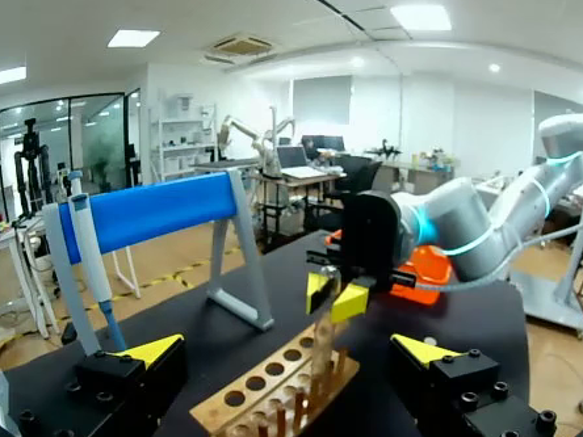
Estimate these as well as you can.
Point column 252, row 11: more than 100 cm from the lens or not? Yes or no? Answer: Yes.
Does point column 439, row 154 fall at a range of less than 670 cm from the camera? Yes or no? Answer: Yes.
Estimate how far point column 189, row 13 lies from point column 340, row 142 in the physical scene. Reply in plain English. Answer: The distance of point column 340, row 142 from point column 189, row 13 is about 389 cm.
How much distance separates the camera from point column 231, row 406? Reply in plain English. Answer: Point column 231, row 406 sits 25 cm from the camera.
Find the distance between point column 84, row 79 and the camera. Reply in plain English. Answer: From the lens, point column 84, row 79 is about 373 cm away.
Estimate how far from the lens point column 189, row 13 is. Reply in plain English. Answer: Along the camera's viewing axis, point column 189, row 13 is 238 cm out.
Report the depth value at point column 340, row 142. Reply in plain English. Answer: Looking through the camera, point column 340, row 142 is about 555 cm away.
